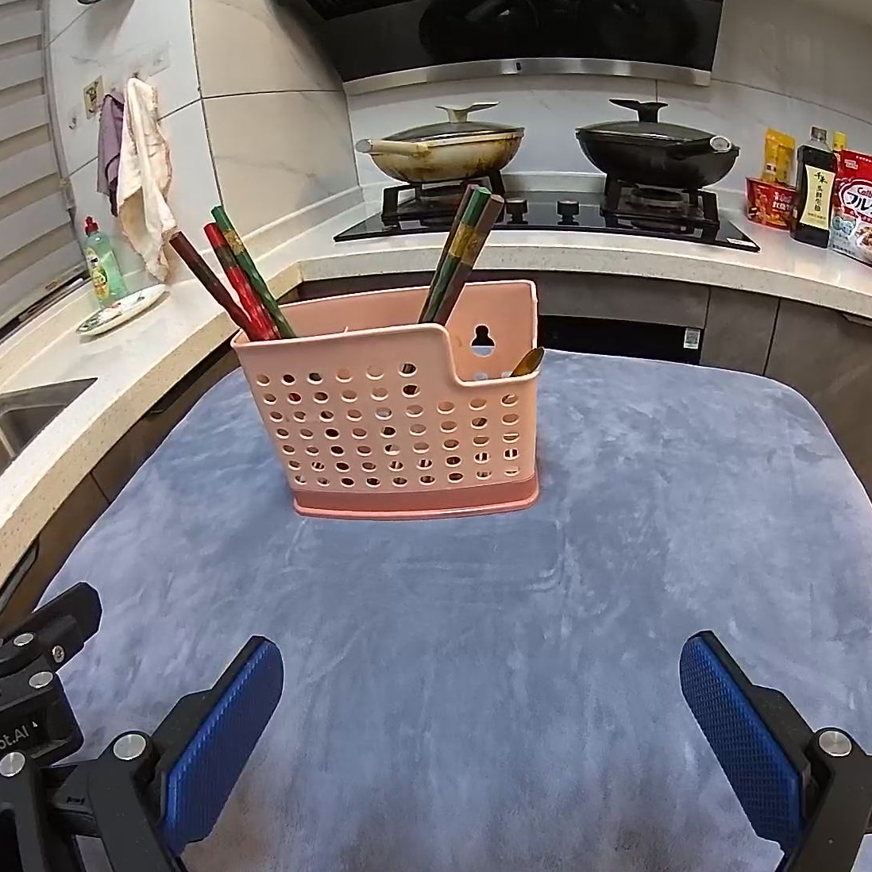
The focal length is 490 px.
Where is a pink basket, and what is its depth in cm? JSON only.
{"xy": [383, 413], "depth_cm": 29.4}
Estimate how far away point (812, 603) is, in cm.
26.9
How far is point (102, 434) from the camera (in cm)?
41.7
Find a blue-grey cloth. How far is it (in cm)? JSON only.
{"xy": [480, 796], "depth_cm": 21.1}
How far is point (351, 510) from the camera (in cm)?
35.3
